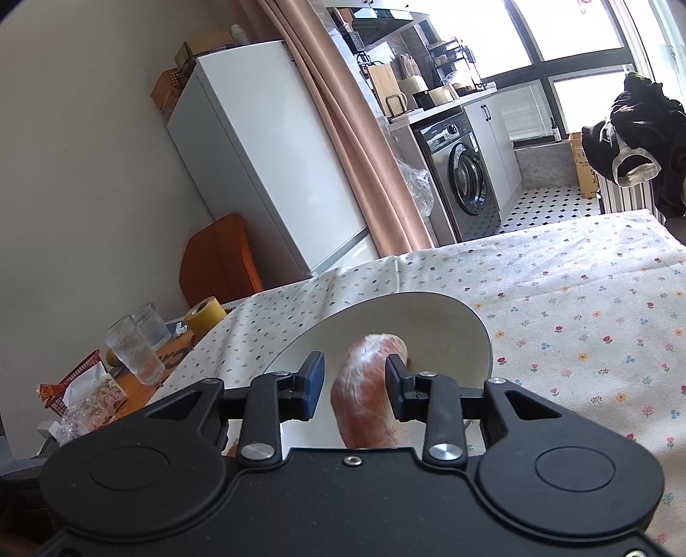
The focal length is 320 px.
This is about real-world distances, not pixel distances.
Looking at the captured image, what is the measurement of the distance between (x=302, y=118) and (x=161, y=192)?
0.69m

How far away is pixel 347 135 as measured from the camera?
110.3cm

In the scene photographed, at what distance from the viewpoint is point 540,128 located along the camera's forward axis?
201.5cm

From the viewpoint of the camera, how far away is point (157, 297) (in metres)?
1.18

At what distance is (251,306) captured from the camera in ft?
1.88

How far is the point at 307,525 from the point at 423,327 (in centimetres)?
24.1

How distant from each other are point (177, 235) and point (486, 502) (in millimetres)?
1448

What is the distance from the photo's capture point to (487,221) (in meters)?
1.81

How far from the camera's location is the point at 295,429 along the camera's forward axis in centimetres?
22.2

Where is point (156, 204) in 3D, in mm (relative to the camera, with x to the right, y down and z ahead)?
(-839, -338, 1158)

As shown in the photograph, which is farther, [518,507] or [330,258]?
[330,258]

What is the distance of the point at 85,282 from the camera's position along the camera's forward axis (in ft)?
3.11

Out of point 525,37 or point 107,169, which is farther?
point 525,37

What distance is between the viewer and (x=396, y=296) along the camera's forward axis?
0.992 ft

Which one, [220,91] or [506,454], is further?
[220,91]

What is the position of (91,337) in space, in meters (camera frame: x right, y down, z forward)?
(-1.047, 0.220, 0.956)

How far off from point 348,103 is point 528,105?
183.1 cm
